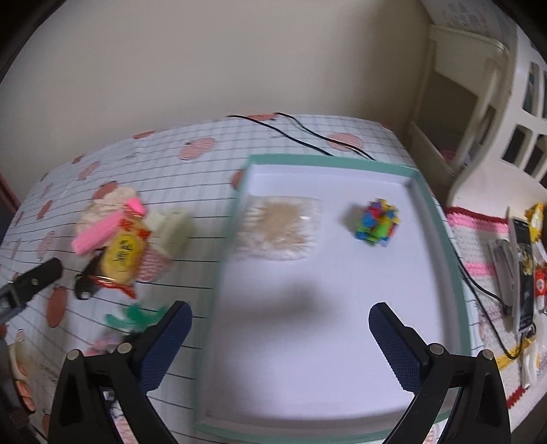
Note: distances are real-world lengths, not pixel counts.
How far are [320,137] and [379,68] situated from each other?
243 mm

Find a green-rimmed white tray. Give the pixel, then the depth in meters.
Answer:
[459, 273], 0.148 meters

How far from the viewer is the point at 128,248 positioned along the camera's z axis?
18.8cm

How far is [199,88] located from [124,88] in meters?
0.211

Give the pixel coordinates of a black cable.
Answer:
[310, 133]

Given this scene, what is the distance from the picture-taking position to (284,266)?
198 millimetres

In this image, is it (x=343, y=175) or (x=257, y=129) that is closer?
(x=343, y=175)

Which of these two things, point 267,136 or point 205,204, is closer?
point 205,204

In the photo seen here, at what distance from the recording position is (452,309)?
0.472 ft

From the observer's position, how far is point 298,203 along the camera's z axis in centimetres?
20.9

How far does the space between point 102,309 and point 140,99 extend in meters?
0.482

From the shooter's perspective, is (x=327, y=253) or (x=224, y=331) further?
(x=327, y=253)

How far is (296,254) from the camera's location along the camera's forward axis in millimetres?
196

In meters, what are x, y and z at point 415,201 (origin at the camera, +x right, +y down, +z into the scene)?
(0.189, -0.031, 0.241)

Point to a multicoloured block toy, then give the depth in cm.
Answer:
(377, 220), 19.0 cm

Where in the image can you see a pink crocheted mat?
[484, 224]

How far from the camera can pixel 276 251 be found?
185 mm

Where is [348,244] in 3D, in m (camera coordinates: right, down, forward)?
(0.077, 0.023, 0.208)

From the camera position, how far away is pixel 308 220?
0.196 meters

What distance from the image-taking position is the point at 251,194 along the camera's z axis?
0.848 ft

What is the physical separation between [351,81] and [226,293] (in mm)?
472
